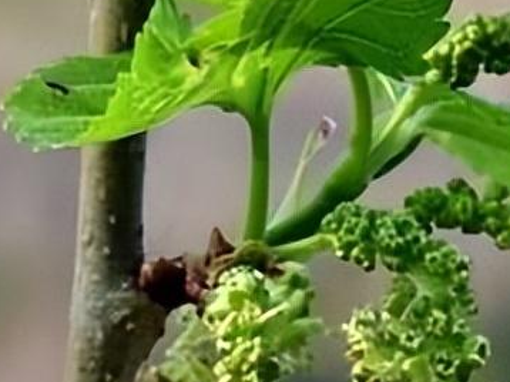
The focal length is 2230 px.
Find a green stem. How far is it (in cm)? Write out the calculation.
Location: (339, 176)
Edges: (287, 243), (366, 71)
Span in pixels = sqrt((366 - 287)**2 + (243 - 71)**2) = 189 px
Actual span ~ 2.3 cm
Distance from the camera = focal length * actual span / span in pixels = 2230 * 2.3 / 189 = 27.1 cm
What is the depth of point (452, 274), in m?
0.24
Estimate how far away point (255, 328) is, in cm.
24.2
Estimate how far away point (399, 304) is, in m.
0.24
